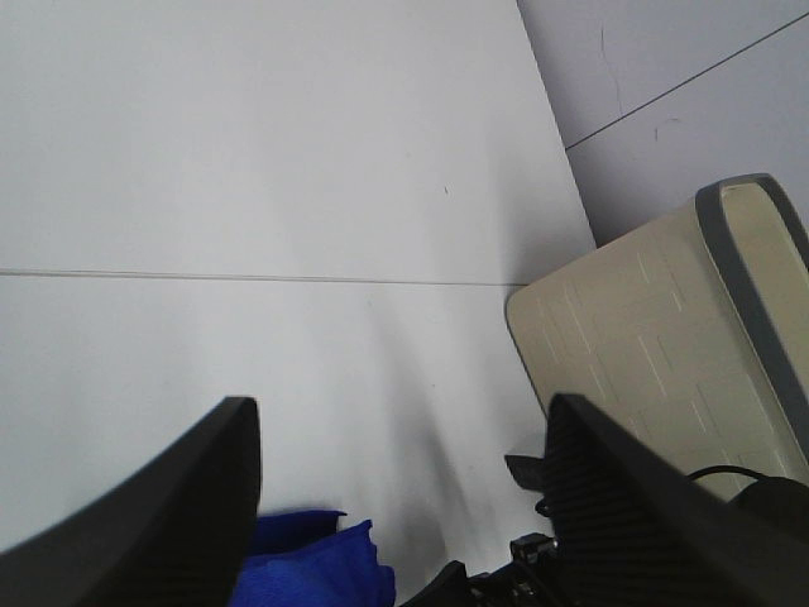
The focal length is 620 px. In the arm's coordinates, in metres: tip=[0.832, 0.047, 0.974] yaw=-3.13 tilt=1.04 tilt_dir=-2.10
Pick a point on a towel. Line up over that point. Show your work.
Towel: at (316, 557)
Spot straight below the gripper: (28, 526)
Error right in the picture ≈ 0.133 m
Error up in the picture ≈ -0.010 m
Picture right, in the arm's axes = (cos(yaw), sin(yaw)) = (cos(-3.13), sin(-3.13)) = (-1.000, -0.012)
Picture up, in the arm's axes = (-sin(yaw), cos(yaw)) = (0.012, -1.000)
Move = error right * picture right + error up * picture up = 0.133 * (-1.000, -0.012) + (-0.010) * (0.012, -1.000) = (-0.133, 0.008) m
New position = tip + move = (0.832, 0.047) + (-0.133, 0.008) = (0.699, 0.055) m
Length of the move = sqrt((-0.133)^2 + 0.008^2) = 0.133 m
Lined up already (within 0.02 m)? 0.133 >= 0.02, so no
